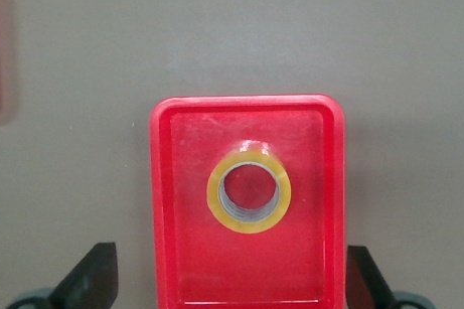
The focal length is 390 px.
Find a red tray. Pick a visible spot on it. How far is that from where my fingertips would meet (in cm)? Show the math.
Where the fingertips would meet: at (235, 255), depth ≈ 16.4 cm
Red tray: at (167, 212), depth ≈ 55.0 cm
Forward = object depth − fingertip depth = 55.0 − 16.4 = 38.6 cm
Right of the fingertips ≈ -12.2 cm
Down from the fingertips ≈ 8.1 cm
Distance = √(forward² + right² + down²) = √(38.6² + (-12.2)² + 8.1²) = 41.3 cm
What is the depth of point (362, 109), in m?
0.56
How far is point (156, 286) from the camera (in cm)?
57.7
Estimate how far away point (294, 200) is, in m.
0.56
